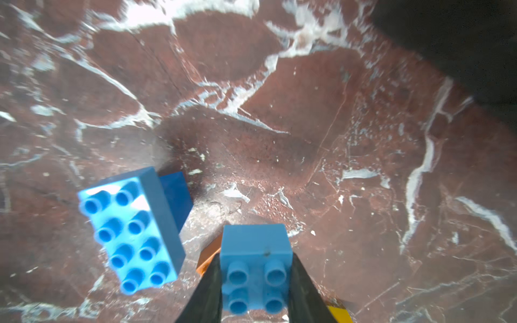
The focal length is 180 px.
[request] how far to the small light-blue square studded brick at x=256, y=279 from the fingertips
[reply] 1.4 centimetres
